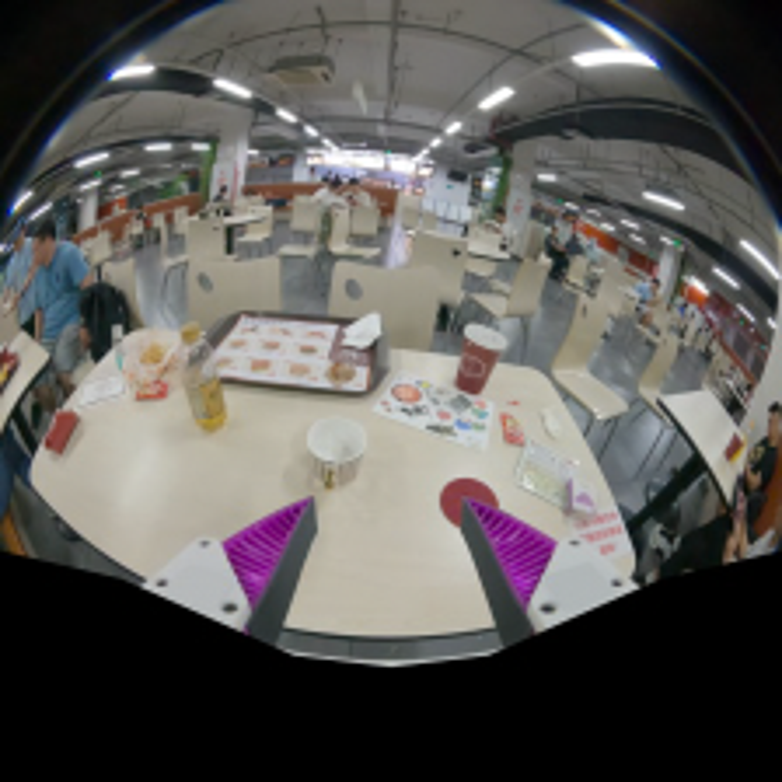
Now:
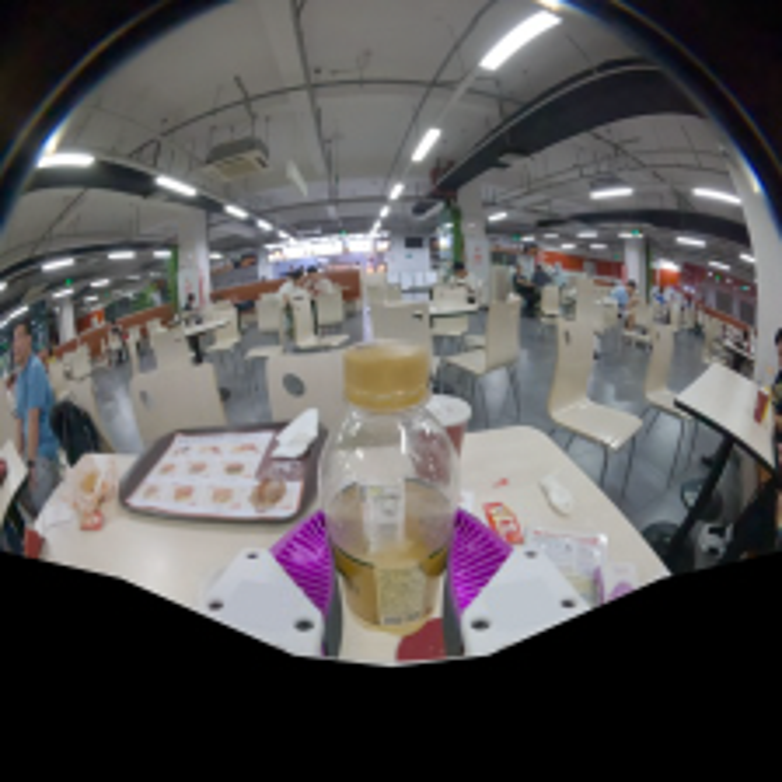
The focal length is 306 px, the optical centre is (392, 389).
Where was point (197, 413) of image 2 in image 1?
[255, 299]
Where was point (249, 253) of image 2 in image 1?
[288, 153]
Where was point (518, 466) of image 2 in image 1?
[526, 395]
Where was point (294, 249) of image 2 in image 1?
[335, 157]
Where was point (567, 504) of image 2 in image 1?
[556, 430]
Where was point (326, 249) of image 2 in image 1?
[367, 163]
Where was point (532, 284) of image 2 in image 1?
[564, 249]
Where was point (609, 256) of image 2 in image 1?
[645, 251]
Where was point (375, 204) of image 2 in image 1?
[427, 133]
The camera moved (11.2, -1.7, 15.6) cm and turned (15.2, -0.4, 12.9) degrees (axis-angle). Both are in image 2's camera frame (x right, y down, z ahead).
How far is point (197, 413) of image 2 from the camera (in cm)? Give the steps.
In image 1: (255, 299)
Lens distortion: too large to triangulate
Depth ≈ 75.9 cm
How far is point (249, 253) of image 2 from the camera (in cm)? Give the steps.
In image 1: (288, 153)
Lens distortion: too large to triangulate
Depth ≈ 636.1 cm
